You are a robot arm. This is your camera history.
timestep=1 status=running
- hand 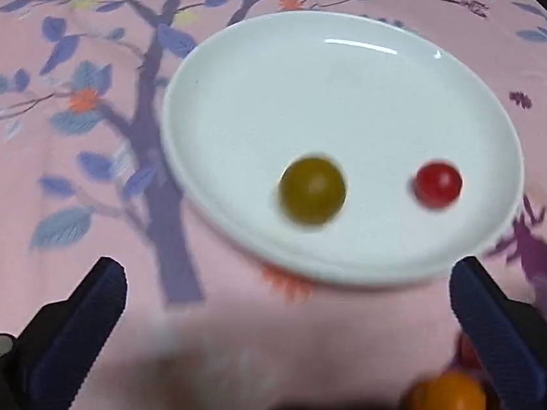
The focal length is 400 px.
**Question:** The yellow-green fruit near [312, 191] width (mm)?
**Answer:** 38

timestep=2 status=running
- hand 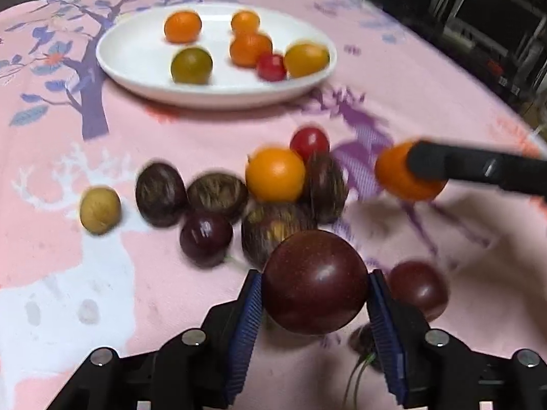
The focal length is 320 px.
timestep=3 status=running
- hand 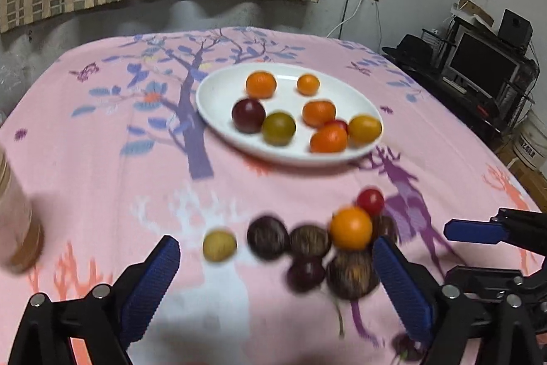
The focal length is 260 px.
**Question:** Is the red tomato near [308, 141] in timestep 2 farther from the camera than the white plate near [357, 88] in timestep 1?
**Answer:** No

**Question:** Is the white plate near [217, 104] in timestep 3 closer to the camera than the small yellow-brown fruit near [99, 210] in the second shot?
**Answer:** No

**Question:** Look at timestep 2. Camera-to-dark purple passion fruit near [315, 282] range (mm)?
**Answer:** 107

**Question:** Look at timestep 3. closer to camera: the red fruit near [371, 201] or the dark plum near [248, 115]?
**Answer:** red fruit

